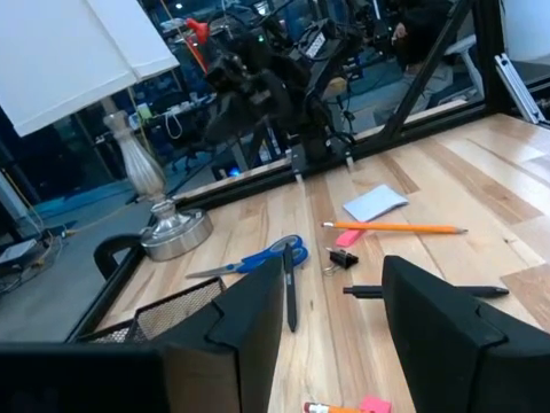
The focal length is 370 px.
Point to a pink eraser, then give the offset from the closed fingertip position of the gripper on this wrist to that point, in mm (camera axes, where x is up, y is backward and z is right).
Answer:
(348, 238), offset (-21, -376, 80)

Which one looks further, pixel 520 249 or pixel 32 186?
pixel 32 186

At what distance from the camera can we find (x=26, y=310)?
2.907 metres

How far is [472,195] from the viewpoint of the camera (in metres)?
0.470

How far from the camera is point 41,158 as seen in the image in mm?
4408

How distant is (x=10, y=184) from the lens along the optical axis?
421.5 cm

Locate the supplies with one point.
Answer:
(291, 301)

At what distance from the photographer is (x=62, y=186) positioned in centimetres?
455.5

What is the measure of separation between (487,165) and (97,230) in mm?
4243

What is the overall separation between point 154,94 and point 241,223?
3.624 metres

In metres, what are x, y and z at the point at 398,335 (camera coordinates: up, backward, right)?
(-0.032, -0.090, 0.031)

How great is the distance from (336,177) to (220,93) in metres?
0.263

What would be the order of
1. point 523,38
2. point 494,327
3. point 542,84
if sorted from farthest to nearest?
point 523,38 > point 542,84 > point 494,327

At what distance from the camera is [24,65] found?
49.2 centimetres

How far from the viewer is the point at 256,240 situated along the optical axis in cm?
58.6

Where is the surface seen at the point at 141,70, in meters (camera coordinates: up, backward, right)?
(0.178, -0.500, -0.174)

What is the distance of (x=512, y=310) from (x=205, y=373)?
32.8cm

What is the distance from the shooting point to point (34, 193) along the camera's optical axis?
14.883ft

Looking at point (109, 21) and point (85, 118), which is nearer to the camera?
point (109, 21)
